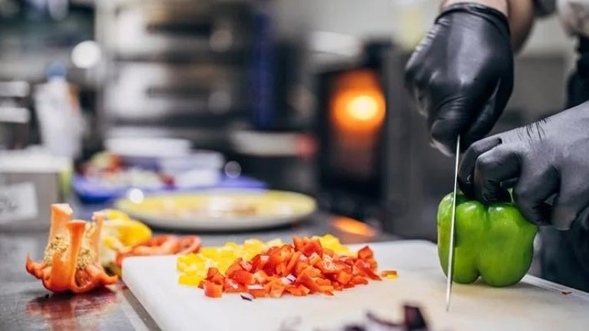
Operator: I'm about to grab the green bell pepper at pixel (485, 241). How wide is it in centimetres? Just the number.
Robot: 8.8
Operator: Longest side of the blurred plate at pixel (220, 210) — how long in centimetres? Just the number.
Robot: 27.0
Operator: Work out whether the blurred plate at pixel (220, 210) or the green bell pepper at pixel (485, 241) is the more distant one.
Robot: blurred plate
